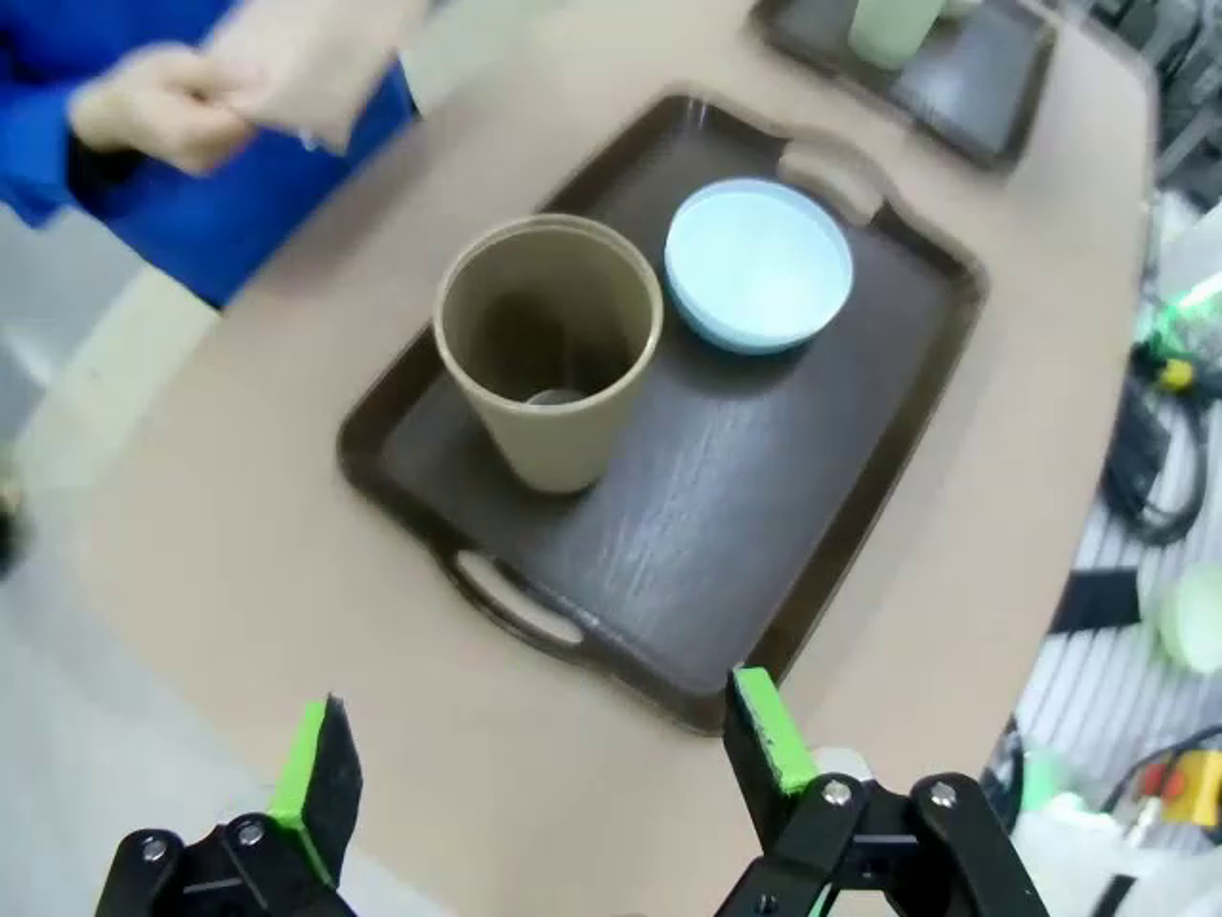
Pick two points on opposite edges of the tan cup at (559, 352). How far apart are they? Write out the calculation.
True size ~ 8.5 cm
Opposite edges: (436, 304), (638, 384)
Apparent size = sqrt((638 - 436)**2 + (384 - 304)**2) = 217 px
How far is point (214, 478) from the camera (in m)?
0.407
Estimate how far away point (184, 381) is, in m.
0.427
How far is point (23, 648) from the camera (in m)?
1.148
